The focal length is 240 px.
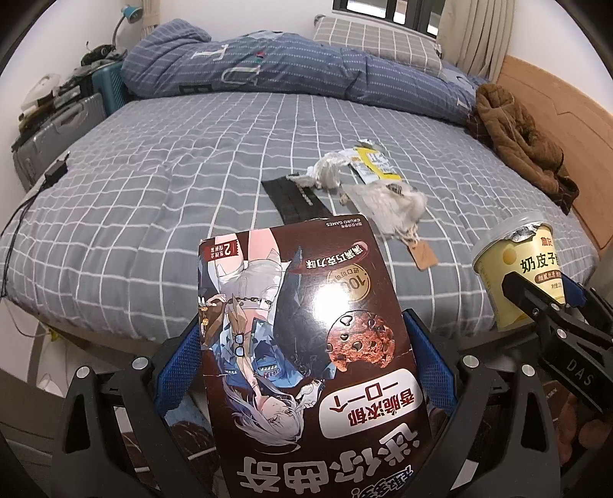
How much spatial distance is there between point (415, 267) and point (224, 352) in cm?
21.8

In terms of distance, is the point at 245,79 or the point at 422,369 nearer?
the point at 422,369

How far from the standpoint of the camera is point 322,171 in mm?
302

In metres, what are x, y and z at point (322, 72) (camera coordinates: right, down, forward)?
(0.065, -0.644, 0.665)

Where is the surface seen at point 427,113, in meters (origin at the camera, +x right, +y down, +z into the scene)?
(0.528, -0.597, 0.785)

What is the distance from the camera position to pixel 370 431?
7.0 cm

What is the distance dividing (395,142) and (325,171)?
1.032 ft

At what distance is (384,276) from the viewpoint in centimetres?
10.3

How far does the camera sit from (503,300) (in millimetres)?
119

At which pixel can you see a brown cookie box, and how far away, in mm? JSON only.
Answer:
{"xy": [302, 344], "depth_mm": 89}

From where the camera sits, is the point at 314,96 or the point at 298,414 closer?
the point at 298,414

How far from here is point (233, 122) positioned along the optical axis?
0.49 m

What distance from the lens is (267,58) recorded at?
0.63 metres

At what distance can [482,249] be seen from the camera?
0.14 m

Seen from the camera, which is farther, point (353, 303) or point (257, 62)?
point (257, 62)

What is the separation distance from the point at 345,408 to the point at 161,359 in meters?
0.07

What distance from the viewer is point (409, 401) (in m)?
0.07

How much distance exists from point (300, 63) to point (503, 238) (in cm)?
85.4
